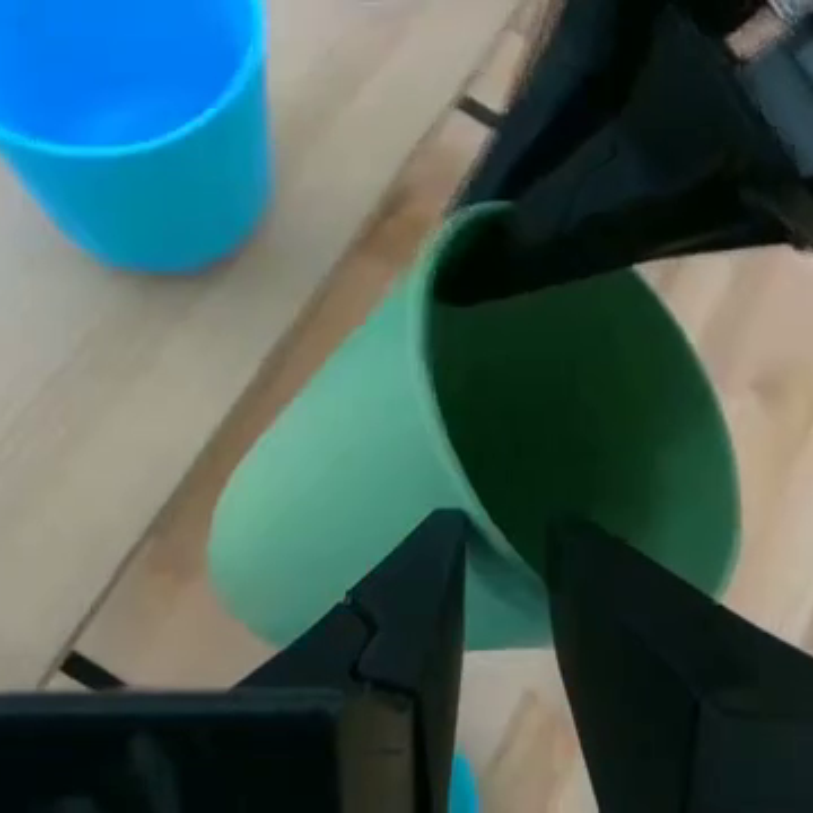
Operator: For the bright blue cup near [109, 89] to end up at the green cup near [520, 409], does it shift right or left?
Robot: right
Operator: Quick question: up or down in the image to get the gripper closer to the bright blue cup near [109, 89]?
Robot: up
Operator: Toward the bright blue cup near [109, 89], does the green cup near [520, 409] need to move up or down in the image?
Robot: up
